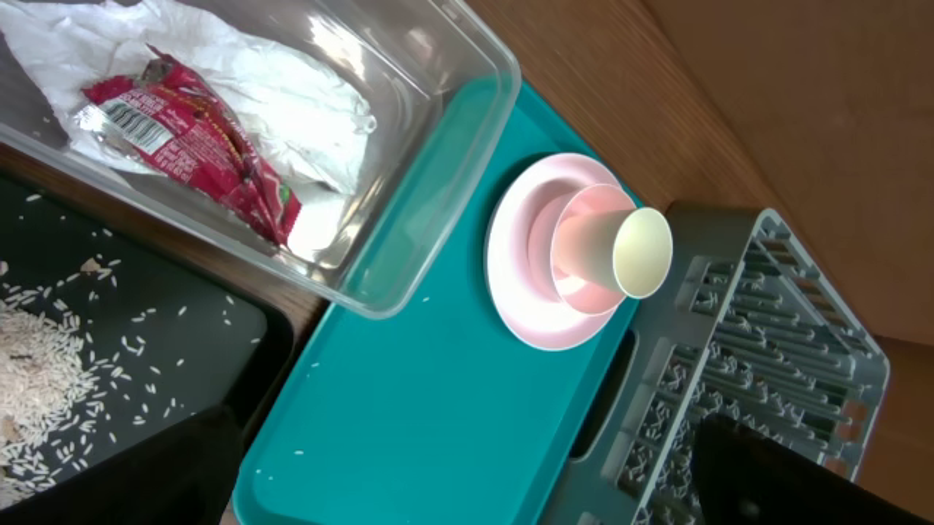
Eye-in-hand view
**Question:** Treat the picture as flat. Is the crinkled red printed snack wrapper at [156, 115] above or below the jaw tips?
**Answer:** above

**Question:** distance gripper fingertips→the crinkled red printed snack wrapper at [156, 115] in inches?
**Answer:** 9.6

